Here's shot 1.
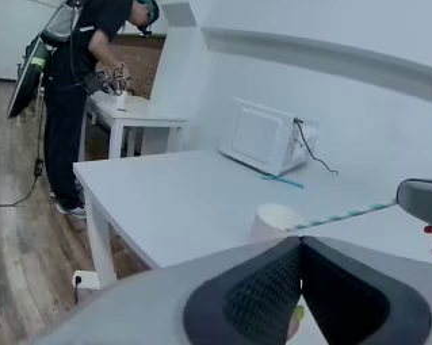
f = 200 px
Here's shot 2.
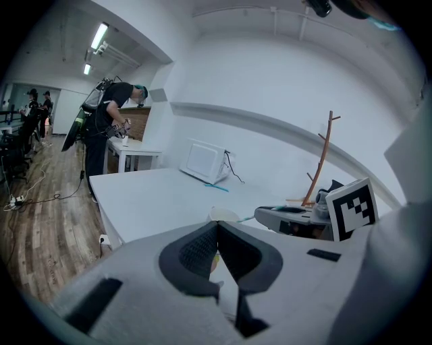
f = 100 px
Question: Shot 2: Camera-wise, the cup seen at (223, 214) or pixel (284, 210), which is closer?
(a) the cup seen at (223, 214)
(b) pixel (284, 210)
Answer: b

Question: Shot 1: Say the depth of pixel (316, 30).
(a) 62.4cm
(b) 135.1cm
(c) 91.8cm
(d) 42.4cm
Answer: c

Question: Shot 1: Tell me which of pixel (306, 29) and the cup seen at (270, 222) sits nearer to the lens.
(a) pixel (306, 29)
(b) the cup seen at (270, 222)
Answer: b

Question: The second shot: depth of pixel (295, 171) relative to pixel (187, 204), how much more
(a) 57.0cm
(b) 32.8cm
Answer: a

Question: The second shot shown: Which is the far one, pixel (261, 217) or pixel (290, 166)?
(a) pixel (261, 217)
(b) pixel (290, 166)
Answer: b

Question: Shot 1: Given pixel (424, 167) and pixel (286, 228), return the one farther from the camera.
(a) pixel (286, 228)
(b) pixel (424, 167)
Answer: b

